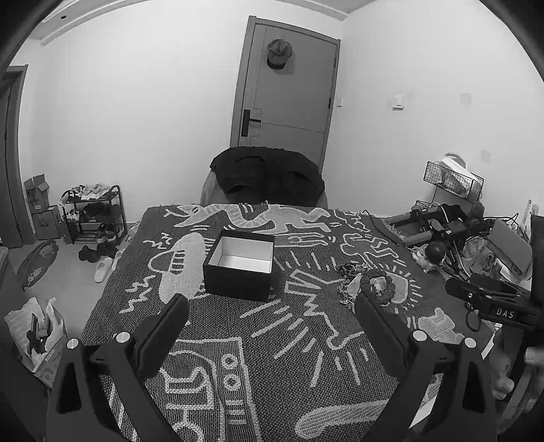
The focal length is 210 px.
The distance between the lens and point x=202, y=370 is 0.19 m.
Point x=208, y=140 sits 1.57 m from the camera.
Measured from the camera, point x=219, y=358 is 0.22 m away.
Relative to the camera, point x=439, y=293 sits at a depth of 0.36 m.
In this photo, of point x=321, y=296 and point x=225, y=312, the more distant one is point x=321, y=296.
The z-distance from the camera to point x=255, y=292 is 0.31 m.
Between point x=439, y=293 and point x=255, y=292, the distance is 0.43 m.
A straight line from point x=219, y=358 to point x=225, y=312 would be 0.08 m long.
